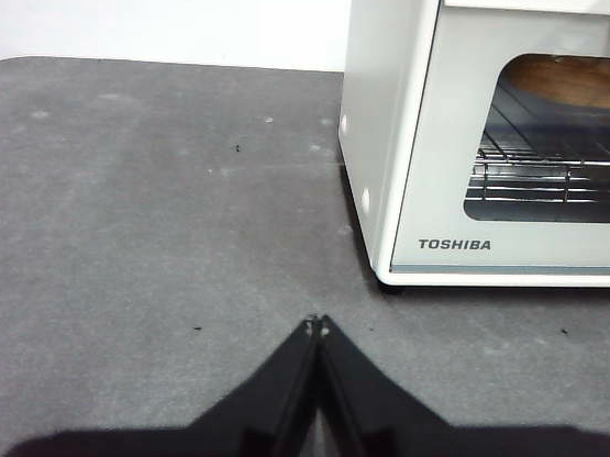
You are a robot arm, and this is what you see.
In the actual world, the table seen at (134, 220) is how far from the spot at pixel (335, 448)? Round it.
31 centimetres.
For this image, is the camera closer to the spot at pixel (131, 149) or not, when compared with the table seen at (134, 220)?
No.
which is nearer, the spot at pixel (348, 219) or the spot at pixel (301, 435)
The spot at pixel (301, 435).
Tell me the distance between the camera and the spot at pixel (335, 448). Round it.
10 centimetres.
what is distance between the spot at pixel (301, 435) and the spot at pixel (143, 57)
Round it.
71 centimetres.
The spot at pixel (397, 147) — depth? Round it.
24 centimetres.
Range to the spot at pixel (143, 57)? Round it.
71 centimetres.
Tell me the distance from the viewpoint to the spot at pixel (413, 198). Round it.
26 centimetres.
